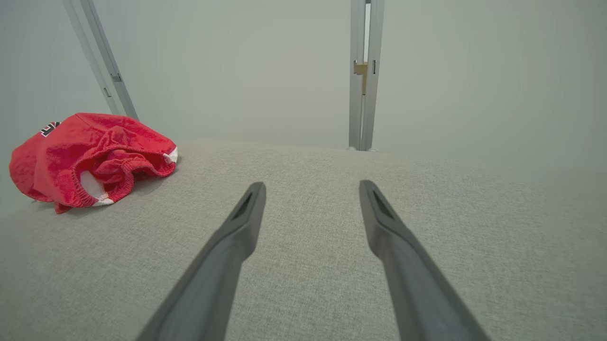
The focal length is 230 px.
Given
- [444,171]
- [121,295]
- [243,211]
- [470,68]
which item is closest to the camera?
[243,211]

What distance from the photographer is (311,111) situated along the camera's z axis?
2.476 ft

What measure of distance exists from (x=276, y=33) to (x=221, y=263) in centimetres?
74.2

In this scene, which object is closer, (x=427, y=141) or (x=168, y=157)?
(x=168, y=157)

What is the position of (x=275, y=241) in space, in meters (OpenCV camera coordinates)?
(-0.030, 0.079, 0.257)

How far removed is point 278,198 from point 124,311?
7.73 inches

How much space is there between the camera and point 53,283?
242 mm

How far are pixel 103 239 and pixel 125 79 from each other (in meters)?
0.954

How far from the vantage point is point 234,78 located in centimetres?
79.2

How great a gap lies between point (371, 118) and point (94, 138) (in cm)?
65.1

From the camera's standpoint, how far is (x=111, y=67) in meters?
0.899

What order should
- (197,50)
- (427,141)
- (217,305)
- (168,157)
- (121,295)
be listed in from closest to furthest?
(217,305) < (121,295) < (168,157) < (427,141) < (197,50)

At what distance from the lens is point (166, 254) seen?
0.846 ft

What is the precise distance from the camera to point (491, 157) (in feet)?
2.085

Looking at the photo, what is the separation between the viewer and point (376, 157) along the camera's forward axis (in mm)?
420

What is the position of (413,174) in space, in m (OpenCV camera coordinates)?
(0.170, 0.007, 0.357)

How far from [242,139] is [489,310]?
0.855 m

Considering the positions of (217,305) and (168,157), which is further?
(168,157)

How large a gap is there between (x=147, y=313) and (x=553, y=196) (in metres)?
0.488

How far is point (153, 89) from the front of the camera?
3.075ft

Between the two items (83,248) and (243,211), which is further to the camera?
(83,248)

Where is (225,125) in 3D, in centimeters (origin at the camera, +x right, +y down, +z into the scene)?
(-30.0, -17.4, 90.1)

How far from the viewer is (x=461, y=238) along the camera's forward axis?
24.1cm
